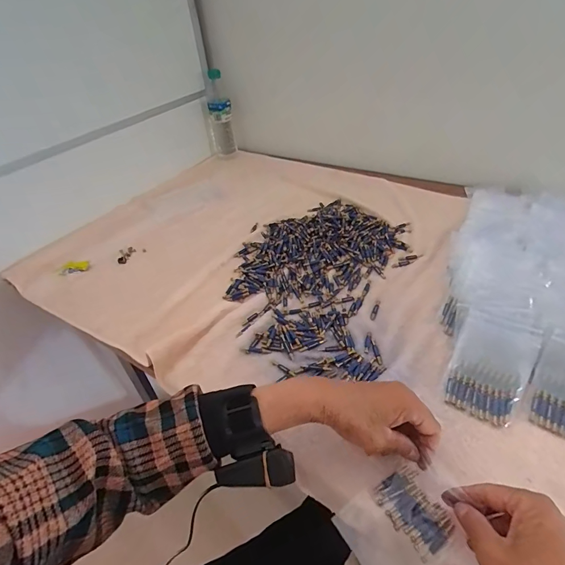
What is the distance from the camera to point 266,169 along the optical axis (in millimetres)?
920

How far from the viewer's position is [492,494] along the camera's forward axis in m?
0.290

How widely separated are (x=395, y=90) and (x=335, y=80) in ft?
0.666

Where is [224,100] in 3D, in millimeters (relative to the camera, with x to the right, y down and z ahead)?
(-156, -491, 971)

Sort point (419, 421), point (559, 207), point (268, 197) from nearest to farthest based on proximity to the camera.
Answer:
point (419, 421) → point (559, 207) → point (268, 197)

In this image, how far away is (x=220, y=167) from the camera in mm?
1000

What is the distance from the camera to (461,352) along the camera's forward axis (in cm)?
43.5

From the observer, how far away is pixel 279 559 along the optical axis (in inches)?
21.70

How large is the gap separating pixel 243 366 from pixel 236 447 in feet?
0.471

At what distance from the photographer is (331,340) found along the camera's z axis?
1.611 ft

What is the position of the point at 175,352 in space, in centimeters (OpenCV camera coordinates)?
(-14.3, 9.4, 48.3)

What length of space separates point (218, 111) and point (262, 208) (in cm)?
39.3

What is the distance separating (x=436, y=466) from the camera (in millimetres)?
349

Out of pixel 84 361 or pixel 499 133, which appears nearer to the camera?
pixel 84 361

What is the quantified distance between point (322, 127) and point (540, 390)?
916 mm

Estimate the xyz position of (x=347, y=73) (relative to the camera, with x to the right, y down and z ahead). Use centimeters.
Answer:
(17.3, -55.7, 95.6)

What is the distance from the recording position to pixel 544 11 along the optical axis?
3.491ft

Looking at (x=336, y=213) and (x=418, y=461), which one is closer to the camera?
(x=418, y=461)

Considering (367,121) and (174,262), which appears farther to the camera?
(367,121)

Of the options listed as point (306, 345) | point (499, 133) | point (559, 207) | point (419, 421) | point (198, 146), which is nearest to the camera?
point (419, 421)

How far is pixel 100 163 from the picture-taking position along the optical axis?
81.4 centimetres

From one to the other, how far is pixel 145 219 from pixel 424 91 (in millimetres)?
888

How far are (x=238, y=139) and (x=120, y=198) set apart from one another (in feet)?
1.270
